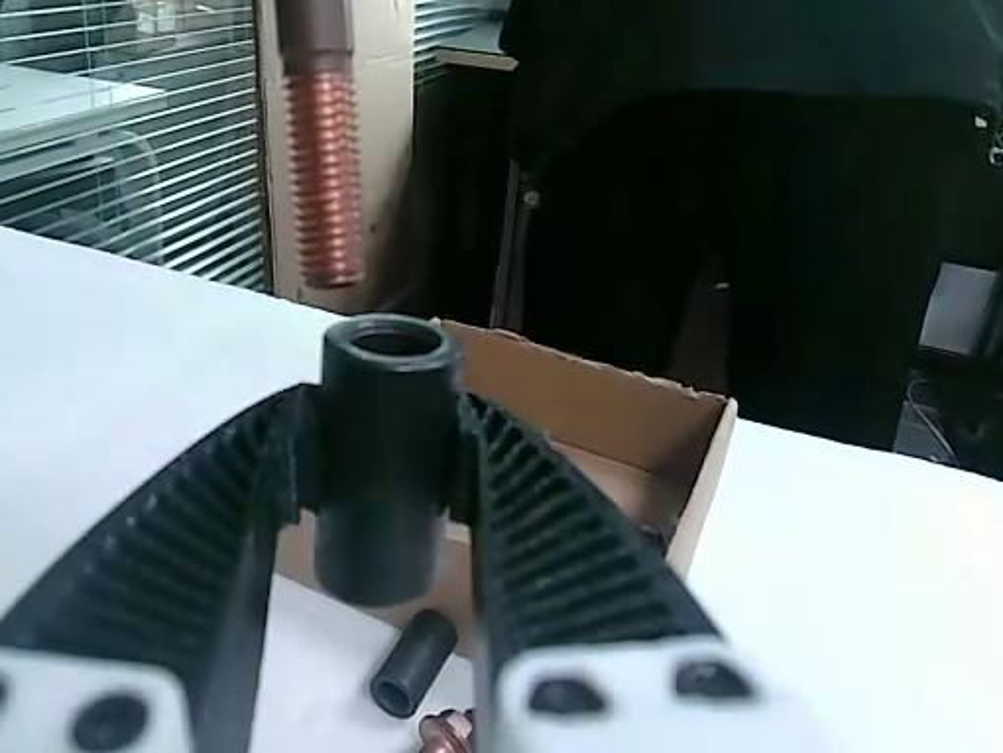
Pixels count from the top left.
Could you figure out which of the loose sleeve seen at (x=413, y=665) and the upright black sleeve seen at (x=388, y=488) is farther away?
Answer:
loose sleeve
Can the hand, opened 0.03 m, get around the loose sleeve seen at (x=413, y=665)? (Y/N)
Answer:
Y
